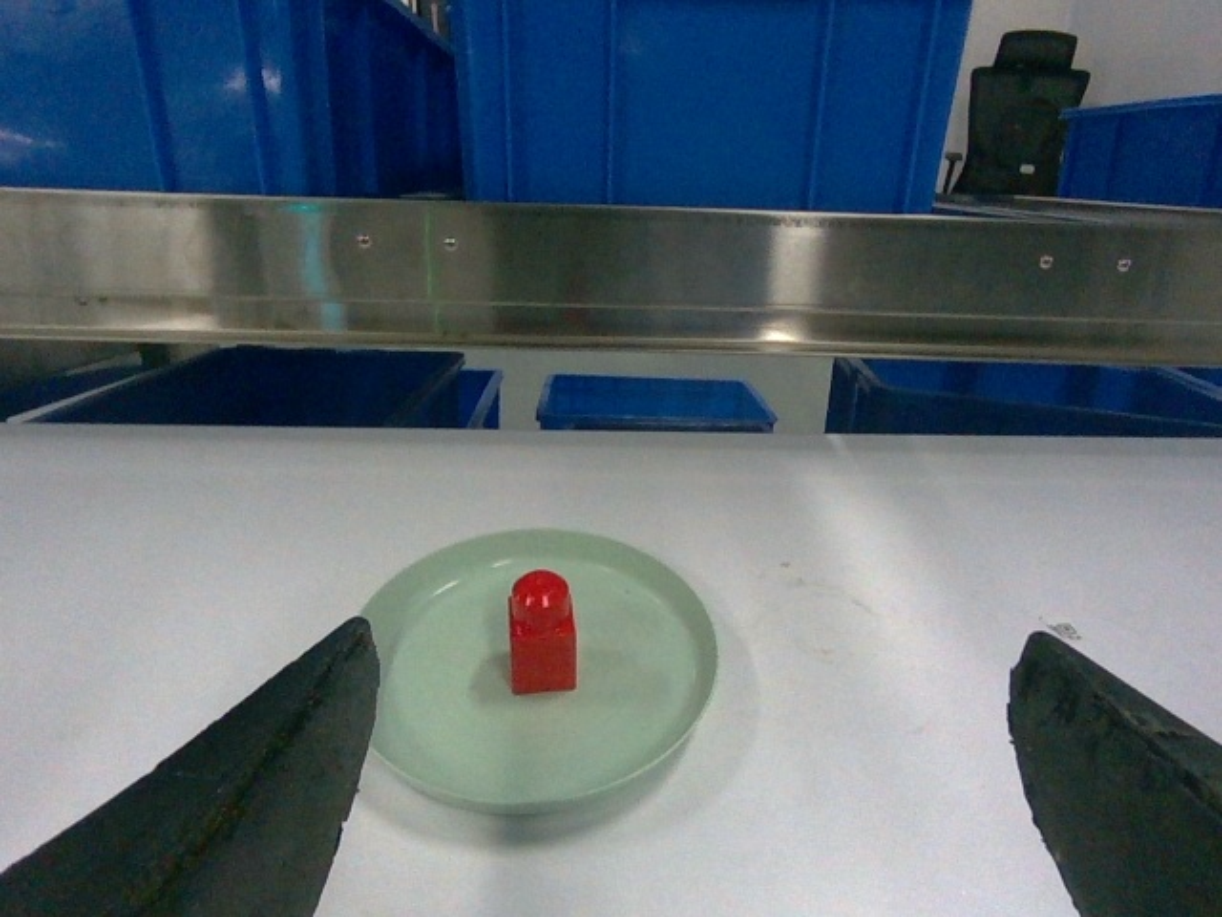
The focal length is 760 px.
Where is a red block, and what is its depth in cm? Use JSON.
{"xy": [541, 602], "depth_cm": 33.9}
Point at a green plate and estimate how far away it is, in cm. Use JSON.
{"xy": [489, 749], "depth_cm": 33.3}
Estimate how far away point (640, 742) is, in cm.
33.9
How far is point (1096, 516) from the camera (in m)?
0.53
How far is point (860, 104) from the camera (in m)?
0.48
